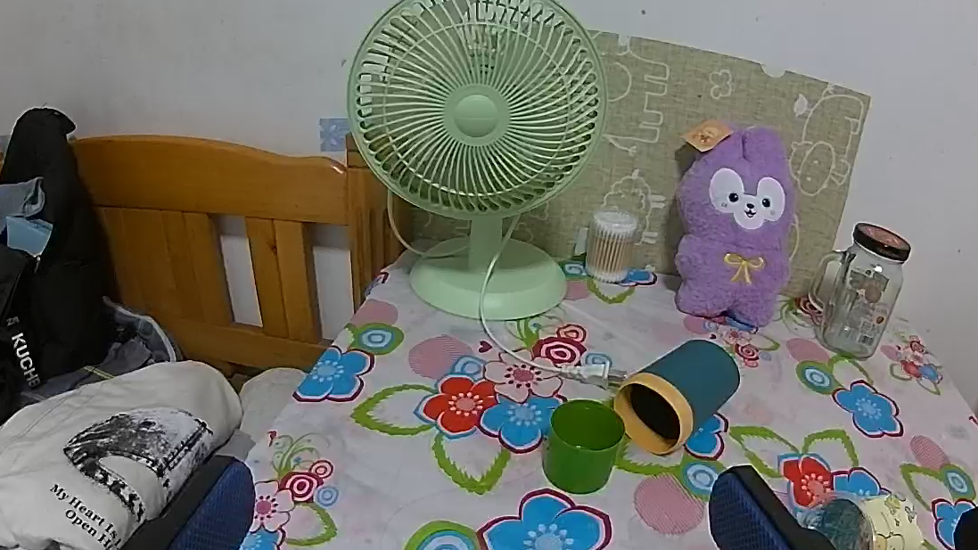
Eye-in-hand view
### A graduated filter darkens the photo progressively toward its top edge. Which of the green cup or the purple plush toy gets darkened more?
The purple plush toy.

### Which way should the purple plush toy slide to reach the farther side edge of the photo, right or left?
Left.

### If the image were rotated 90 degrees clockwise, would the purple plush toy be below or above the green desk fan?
Below.

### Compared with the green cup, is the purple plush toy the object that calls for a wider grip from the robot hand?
Yes.

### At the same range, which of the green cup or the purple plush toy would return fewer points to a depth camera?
The green cup.

